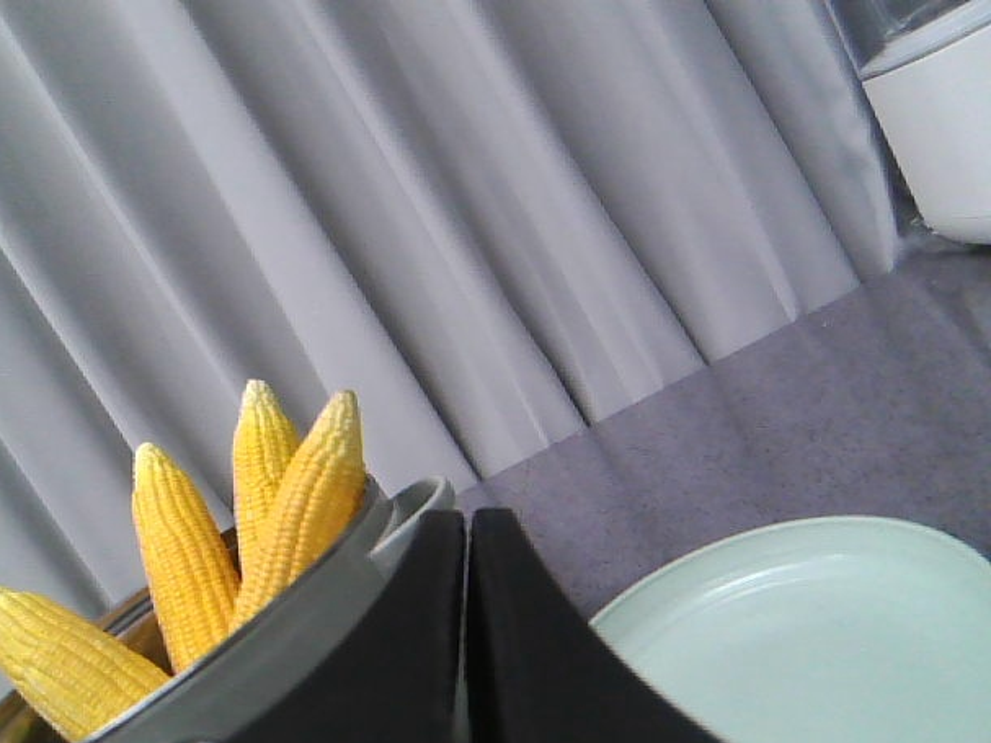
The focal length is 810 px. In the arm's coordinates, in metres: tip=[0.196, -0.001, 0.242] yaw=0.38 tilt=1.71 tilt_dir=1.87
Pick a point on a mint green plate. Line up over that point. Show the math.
Mint green plate: pixel (825, 644)
Spot straight below the gripper: below the picture
Gap right in the picture ≈ 0.072 m
Gap up in the picture ≈ 0.185 m
Picture right, in the arm's axes = (cos(yaw), sin(yaw)) = (cos(0.38), sin(0.38)) = (0.929, 0.371)
Picture up, in the arm's axes = (-sin(yaw), cos(yaw)) = (-0.371, 0.929)
Move = gap right × picture right + gap up × picture up = 0.072 × (0.929, 0.371) + 0.185 × (-0.371, 0.929) = (-0.002, 0.199) m
Target = tip + move = (0.196, -0.001) + (-0.002, 0.199) = (0.194, 0.198) m
Distance to move = √((-0.002)² + 0.199²) = 0.199 m
Already lined up (within 0.02 m)? 0.199 ≥ 0.02, so no
